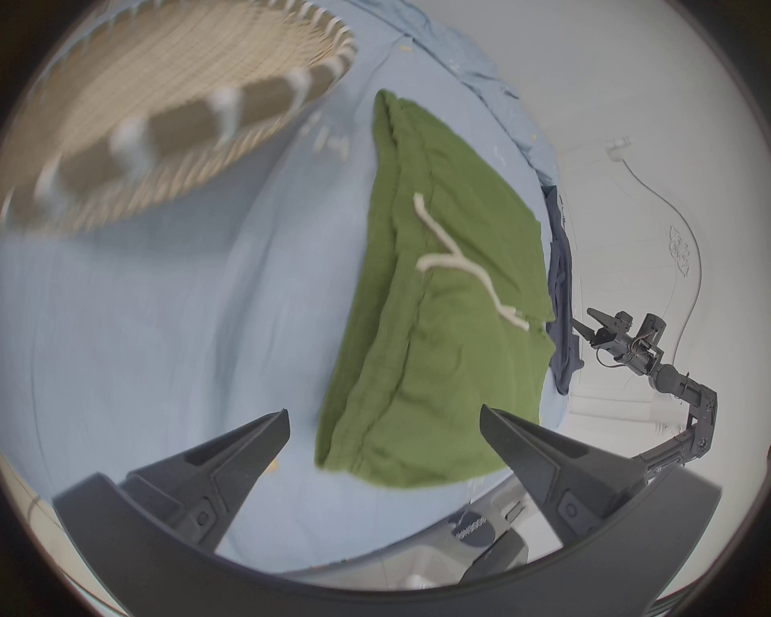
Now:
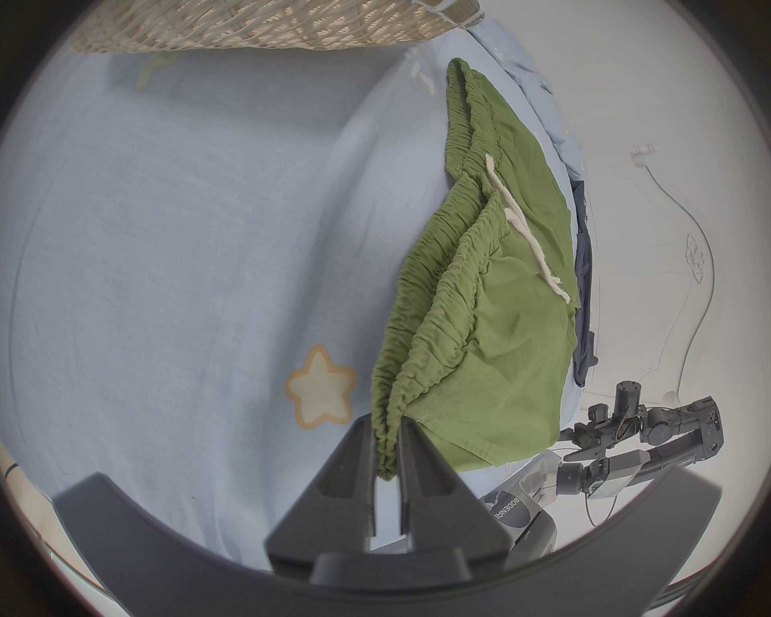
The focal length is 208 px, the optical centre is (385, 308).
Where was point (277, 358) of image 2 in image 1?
[209, 435]
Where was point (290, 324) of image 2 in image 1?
[213, 414]
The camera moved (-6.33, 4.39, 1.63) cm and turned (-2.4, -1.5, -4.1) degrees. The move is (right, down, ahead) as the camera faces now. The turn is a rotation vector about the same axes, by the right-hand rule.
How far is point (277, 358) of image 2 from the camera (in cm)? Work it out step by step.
Same point in image 1: (209, 435)
Lens distortion: too large to triangulate
Depth ≈ 7.7 cm
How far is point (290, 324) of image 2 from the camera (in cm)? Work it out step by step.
Same point in image 1: (213, 414)
Lens distortion: too large to triangulate
Depth ≈ 8.0 cm
